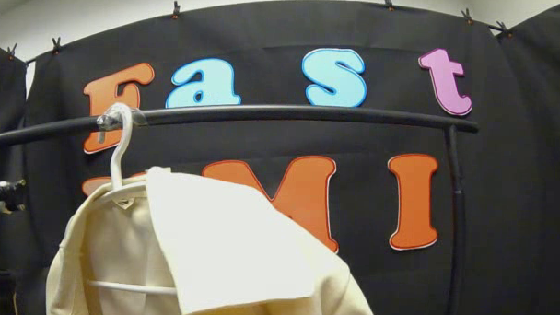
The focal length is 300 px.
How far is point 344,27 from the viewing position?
0.980m

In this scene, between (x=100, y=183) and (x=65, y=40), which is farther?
(x=65, y=40)

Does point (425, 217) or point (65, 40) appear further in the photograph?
point (65, 40)

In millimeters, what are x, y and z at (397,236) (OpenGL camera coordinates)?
(352, -248, -790)

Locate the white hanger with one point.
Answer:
(117, 166)

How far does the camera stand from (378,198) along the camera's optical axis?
0.821 metres

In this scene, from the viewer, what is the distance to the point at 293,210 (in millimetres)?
822

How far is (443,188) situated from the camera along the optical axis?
0.820 meters

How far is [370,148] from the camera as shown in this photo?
85.8 cm

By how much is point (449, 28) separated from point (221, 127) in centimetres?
104.6

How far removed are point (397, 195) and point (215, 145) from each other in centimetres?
57.1

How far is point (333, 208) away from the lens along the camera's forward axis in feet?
2.686

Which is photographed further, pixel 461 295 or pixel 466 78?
pixel 466 78

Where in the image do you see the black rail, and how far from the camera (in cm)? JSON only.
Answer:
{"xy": [288, 116], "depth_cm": 31.8}

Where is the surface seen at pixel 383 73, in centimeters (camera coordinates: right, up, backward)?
(34.9, 33.4, -92.1)

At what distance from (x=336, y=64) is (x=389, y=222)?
595mm

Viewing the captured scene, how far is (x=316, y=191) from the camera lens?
2.732 feet

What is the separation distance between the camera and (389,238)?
2.598ft

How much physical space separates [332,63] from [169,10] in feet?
2.327
